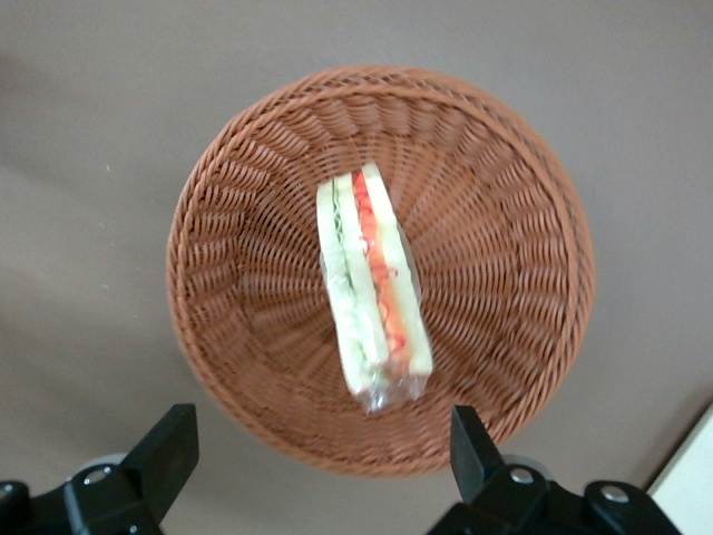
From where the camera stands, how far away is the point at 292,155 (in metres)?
0.32

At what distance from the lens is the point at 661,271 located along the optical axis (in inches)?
13.11

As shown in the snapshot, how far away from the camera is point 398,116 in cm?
28.9

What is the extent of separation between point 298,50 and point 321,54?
0.02 m

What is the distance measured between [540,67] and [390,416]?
11.33 inches

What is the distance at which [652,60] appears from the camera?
0.982ft

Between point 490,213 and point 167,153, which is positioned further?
point 167,153

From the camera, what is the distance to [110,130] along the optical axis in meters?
0.34

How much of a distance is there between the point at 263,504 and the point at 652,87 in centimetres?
47.2

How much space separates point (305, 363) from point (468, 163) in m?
0.20

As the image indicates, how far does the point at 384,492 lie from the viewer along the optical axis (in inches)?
15.60

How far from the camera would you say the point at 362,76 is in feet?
0.86

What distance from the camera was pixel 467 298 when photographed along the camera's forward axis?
334 millimetres

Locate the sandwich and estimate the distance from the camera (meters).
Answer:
[370, 290], 0.247 meters

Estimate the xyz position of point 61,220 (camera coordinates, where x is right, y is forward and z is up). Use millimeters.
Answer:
(-247, 356, 44)

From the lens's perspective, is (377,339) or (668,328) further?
(668,328)

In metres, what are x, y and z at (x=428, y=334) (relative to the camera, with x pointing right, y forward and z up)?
(0.054, 0.342, -0.049)

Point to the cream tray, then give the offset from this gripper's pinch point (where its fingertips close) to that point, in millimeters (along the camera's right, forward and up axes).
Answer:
[693, 480], offset (299, 207, -126)

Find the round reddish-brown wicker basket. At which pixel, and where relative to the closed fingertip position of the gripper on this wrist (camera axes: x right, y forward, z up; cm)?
(235,336), offset (-8.7, 18.1, 0.2)

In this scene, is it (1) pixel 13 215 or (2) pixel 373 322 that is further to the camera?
(1) pixel 13 215
